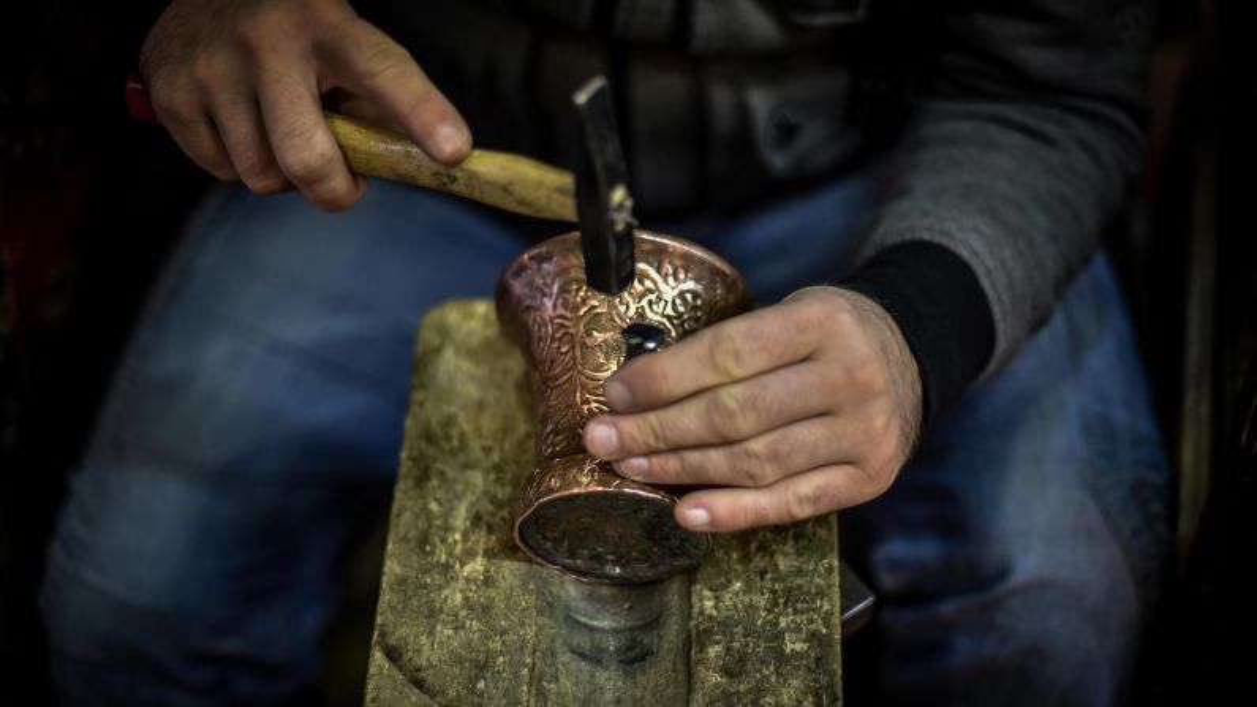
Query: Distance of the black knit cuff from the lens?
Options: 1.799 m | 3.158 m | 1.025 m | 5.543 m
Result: 1.025 m
